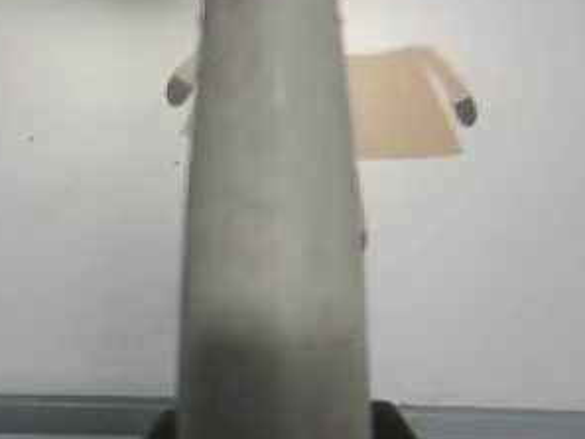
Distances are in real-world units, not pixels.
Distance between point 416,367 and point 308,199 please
They're about 123 millimetres apart.

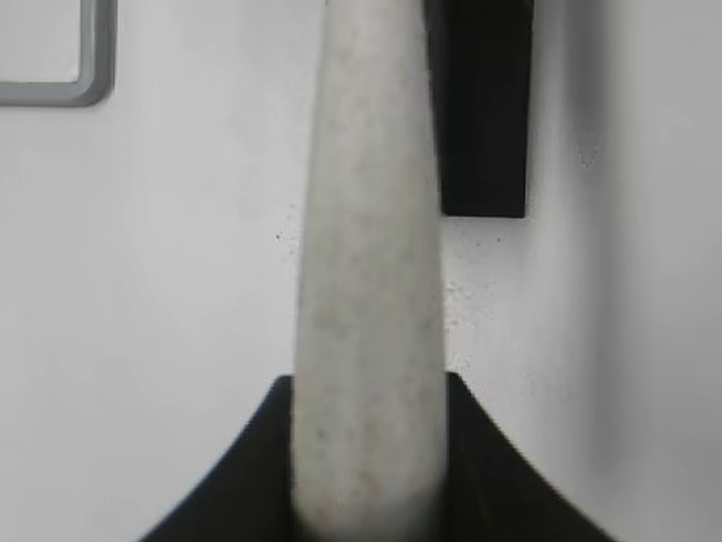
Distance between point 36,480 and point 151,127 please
They're about 156 millimetres apart.

